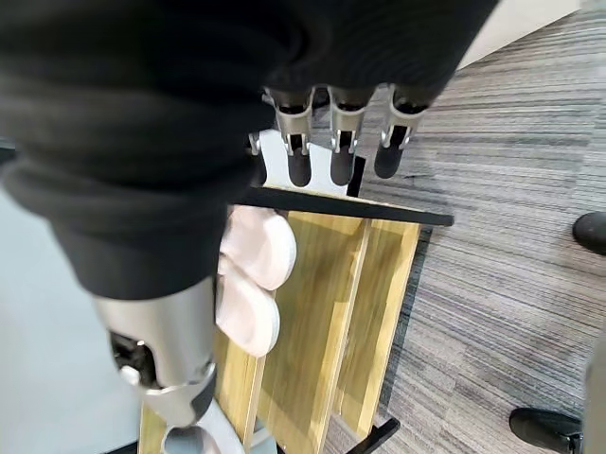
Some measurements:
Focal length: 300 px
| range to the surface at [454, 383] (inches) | 24.3 |
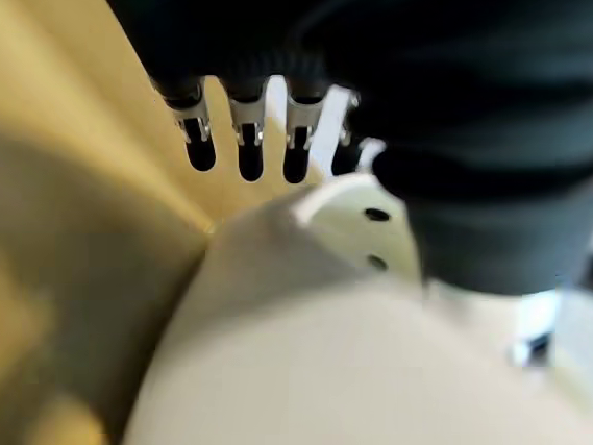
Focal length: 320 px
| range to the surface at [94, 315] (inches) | 3.6 |
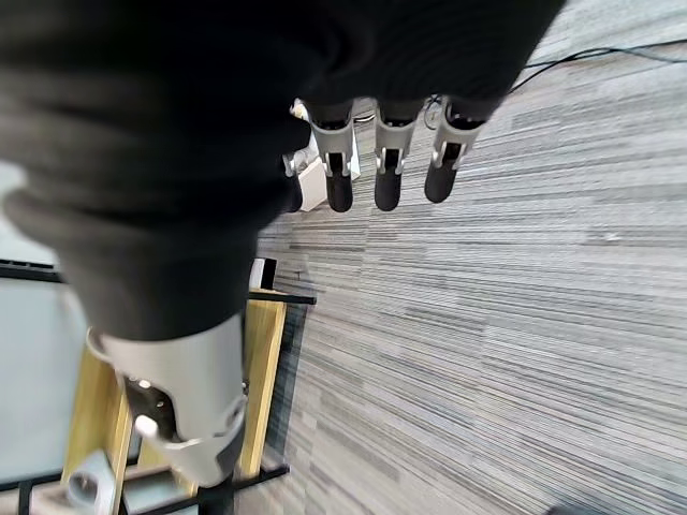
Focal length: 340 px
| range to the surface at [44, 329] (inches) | 30.8 |
